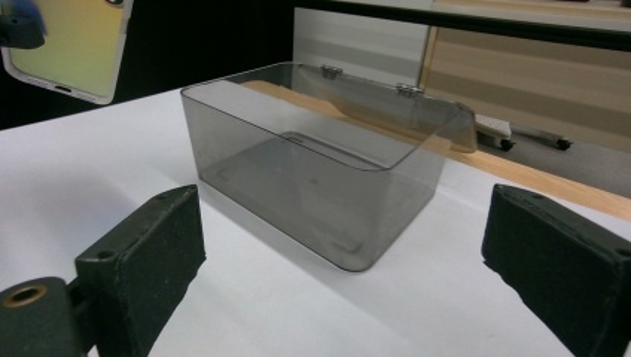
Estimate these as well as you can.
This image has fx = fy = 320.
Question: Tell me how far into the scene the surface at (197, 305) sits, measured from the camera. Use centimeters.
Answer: Approximately 23cm.

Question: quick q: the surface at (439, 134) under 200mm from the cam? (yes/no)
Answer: No

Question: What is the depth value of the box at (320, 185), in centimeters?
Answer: It's 23cm away.

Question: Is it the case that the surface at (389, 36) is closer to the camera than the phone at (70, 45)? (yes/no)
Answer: No

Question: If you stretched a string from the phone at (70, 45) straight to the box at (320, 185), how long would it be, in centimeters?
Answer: Somewhere around 22cm.

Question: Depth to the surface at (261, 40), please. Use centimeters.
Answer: Around 133cm.

